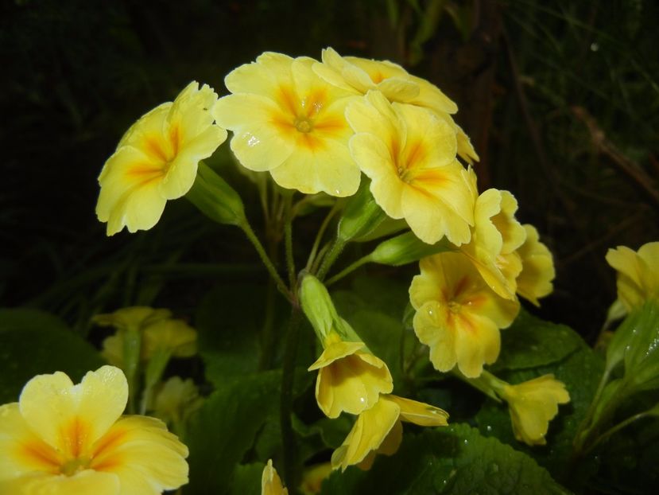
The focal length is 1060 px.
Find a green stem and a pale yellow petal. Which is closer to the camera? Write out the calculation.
Green stem: at (289, 397), depth ≈ 20.9 cm
Pale yellow petal: at (74, 407), depth ≈ 18.0 cm
Comparison: 18.0 < 20.9
Closer: pale yellow petal
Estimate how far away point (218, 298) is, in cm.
29.6
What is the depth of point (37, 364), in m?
0.242
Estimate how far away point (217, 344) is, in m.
0.285
